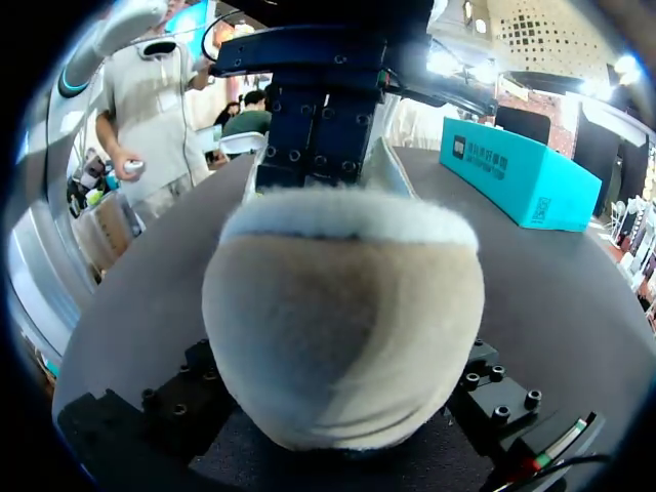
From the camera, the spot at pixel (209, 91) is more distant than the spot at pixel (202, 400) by 2.375 m.
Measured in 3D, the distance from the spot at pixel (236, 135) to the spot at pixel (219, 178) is 1.200 m.
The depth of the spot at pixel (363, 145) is 0.075 m.
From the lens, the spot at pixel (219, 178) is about 0.452 m away.
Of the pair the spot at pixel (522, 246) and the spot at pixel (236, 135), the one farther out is the spot at pixel (236, 135).
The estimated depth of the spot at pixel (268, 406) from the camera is 0.043 m.
